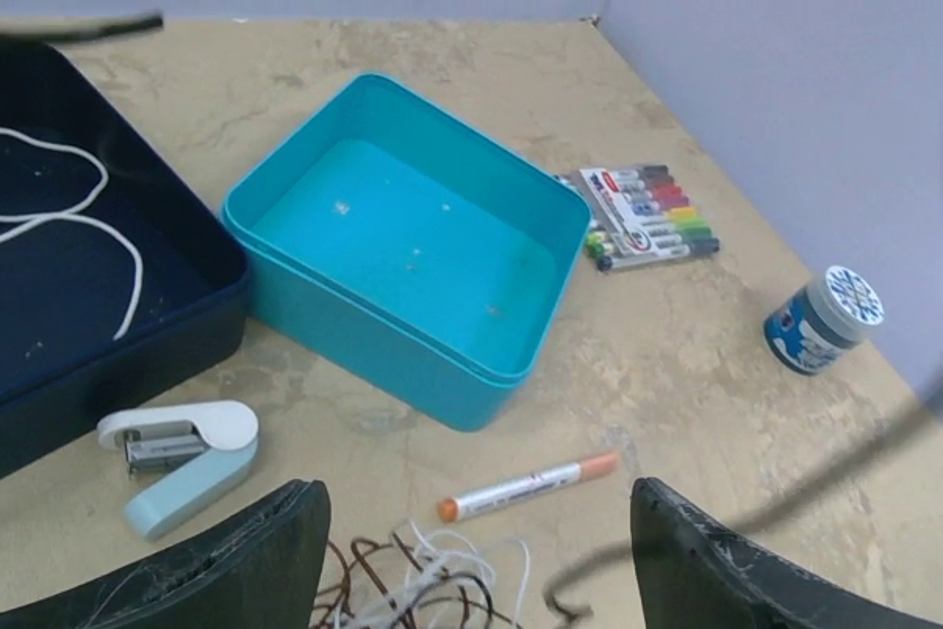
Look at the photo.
Input: Which side should I shove the stapler from, right or left, so it slides out of the frame across the closer side edge?
Output: Right
Input: Should someone who says the stapler appears left of the gripper in the wrist camera view be corrected?
Output: No
